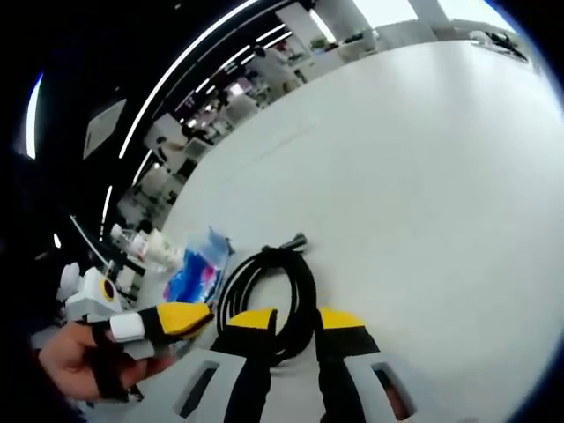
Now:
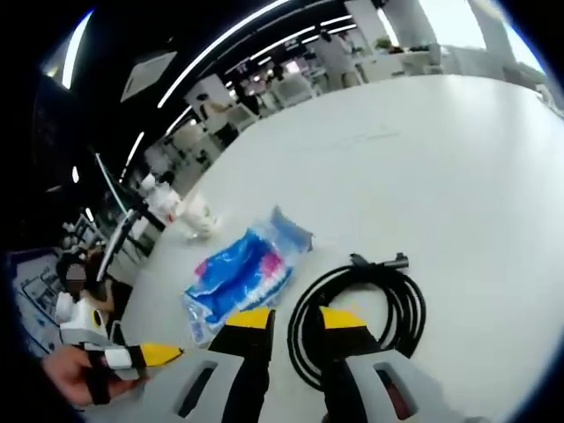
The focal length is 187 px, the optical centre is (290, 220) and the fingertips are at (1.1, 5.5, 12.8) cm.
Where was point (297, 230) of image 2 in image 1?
[219, 239]
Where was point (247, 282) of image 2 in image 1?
[194, 292]
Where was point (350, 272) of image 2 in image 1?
[255, 262]
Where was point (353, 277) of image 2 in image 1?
[261, 265]
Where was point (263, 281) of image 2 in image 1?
[204, 288]
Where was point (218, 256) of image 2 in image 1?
[174, 278]
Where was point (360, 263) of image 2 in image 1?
[267, 252]
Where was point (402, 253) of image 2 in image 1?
[300, 233]
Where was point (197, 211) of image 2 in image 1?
[157, 245]
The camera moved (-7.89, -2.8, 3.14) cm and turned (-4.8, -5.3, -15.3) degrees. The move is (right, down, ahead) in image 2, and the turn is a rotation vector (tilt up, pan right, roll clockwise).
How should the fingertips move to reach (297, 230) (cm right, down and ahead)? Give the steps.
Same point in image 1: (219, 239)
Lens distortion: too large to triangulate
Depth ≈ 20.7 cm
Right of the camera = (x − centre x) × depth / focal length = (297 − 290) × 20.7 / 187 = 0.8 cm
Down from the camera = (y − centre y) × depth / focal length = (230 − 220) × 20.7 / 187 = 1.1 cm
From the fingertips = (right, down, depth) − fingertips = (0.8, 1.1, 20.7) − (1.1, 5.5, 12.8) = (-0.3, -4.4, 7.9) cm
Between the fingers? no
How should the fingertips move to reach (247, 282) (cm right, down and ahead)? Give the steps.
Same point in image 1: (194, 292)
Lens distortion: too large to triangulate
Depth ≈ 20.4 cm
Right of the camera ≈ -5.1 cm
Down from the camera ≈ 7.2 cm
From the fingertips = (right, down, depth) − fingertips = (-5.1, 7.2, 20.4) − (1.1, 5.5, 12.8) = (-6.2, 1.7, 7.6) cm
Between the fingers? no
